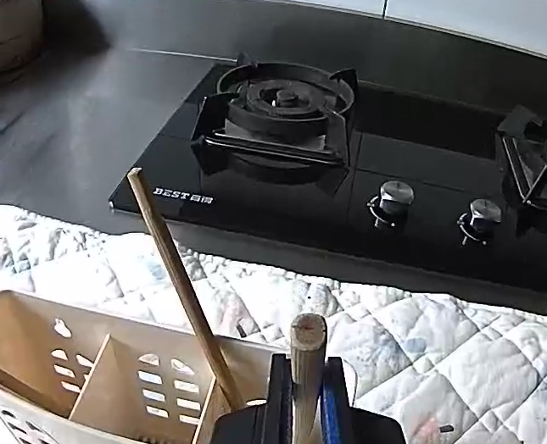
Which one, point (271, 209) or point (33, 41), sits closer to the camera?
point (271, 209)

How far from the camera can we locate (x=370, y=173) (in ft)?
2.202

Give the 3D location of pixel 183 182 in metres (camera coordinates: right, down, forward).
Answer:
(-0.108, -0.048, 0.623)

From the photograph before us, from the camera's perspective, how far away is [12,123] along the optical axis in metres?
0.722

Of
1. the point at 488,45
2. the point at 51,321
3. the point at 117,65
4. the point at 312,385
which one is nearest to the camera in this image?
the point at 312,385

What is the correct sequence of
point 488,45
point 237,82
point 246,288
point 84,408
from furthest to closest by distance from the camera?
point 488,45 > point 237,82 > point 246,288 > point 84,408

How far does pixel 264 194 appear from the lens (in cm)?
61.7

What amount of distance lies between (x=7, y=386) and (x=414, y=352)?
0.319 metres

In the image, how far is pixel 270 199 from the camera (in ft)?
2.006

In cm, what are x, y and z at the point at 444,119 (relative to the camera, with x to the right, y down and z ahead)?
(27.8, -16.9, 81.2)

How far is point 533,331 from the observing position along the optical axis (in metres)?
0.440

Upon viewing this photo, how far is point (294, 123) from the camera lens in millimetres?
671

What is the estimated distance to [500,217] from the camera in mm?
619

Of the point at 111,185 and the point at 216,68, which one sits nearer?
the point at 111,185

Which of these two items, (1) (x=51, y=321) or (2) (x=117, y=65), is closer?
(1) (x=51, y=321)

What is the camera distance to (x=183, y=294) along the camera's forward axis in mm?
234

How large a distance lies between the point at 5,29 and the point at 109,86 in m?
0.237

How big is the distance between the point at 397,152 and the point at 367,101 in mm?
157

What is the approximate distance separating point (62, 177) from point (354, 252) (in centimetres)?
37.2

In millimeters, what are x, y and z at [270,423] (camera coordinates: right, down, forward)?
(-1, 38, 94)

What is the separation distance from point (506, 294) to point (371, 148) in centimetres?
29.2

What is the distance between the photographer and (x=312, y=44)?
88.3cm

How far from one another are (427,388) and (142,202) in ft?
0.945
